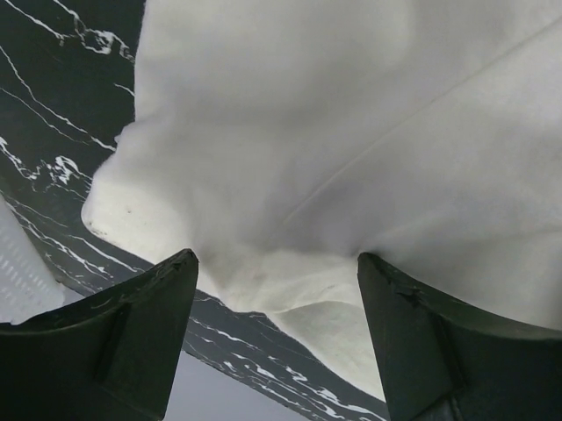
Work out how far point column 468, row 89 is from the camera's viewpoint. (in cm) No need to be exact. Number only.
9
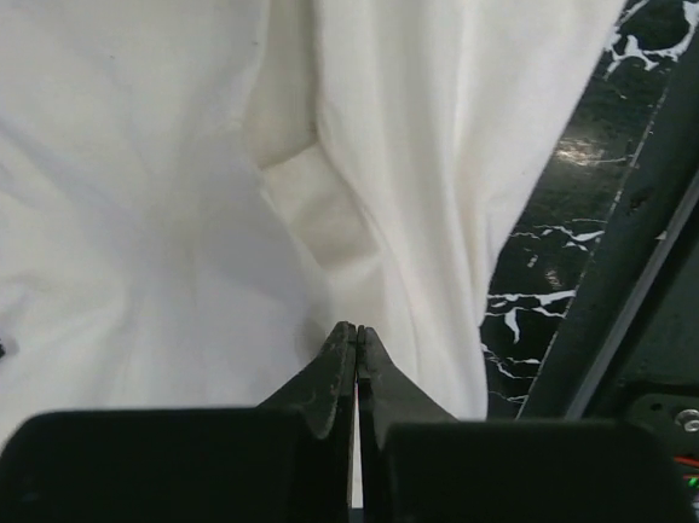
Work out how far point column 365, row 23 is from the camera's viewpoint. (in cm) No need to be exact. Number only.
16
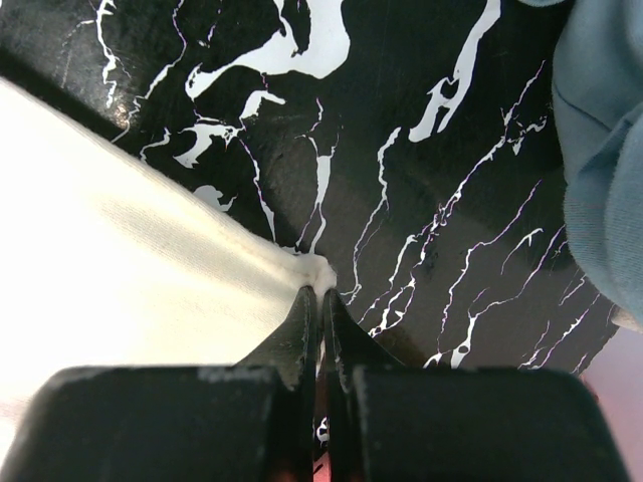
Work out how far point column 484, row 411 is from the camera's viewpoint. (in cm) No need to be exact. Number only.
3
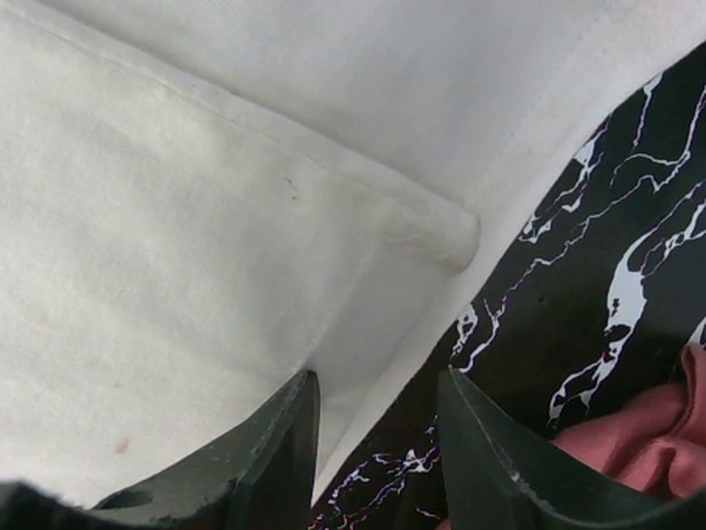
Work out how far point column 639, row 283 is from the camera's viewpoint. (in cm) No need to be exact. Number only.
18
